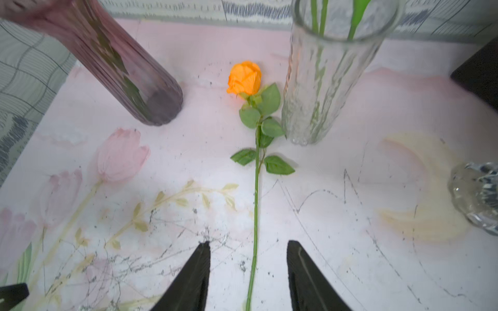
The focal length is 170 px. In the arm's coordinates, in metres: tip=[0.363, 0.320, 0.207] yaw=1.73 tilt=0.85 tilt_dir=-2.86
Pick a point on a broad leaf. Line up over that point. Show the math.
Broad leaf: pixel (277, 166)
Where the gripper would land: (263, 235)
Gap right in the picture: about 0.026 m
Gap up in the picture: about 0.094 m
Picture right, in the arm's axes = (cos(yaw), sin(yaw)) = (cos(1.73), sin(1.73)) = (-0.159, 0.987)
Picture up, in the arm's axes = (-sin(yaw), cos(yaw)) = (-0.987, -0.159)
Move = gap right * picture right + gap up * picture up = 0.026 * (-0.159, 0.987) + 0.094 * (-0.987, -0.159) = (-0.097, 0.011) m
Goal = tip + move = (0.363, 0.320) + (-0.097, 0.011) = (0.266, 0.331) m
Distance to move = sqrt((-0.097)^2 + 0.011^2) = 0.098 m
Already lined up (within 0.02 m)? 0.098 >= 0.02, so no
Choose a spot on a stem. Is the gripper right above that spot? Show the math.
Stem: pixel (258, 128)
Where the gripper would land: (263, 235)
Gap right in the picture: about -0.004 m
Gap up in the picture: about 0.163 m
Picture right, in the arm's axes = (cos(yaw), sin(yaw)) = (cos(1.73), sin(1.73)) = (-0.159, 0.987)
Picture up, in the arm's axes = (-sin(yaw), cos(yaw)) = (-0.987, -0.159)
Move = gap right * picture right + gap up * picture up = -0.004 * (-0.159, 0.987) + 0.163 * (-0.987, -0.159) = (-0.160, -0.030) m
Goal = tip + move = (0.363, 0.320) + (-0.160, -0.030) = (0.203, 0.290) m
Distance to move = sqrt((-0.160)^2 + (-0.030)^2) = 0.163 m
Lined up (within 0.02 m)? 0.163 >= 0.02, so no
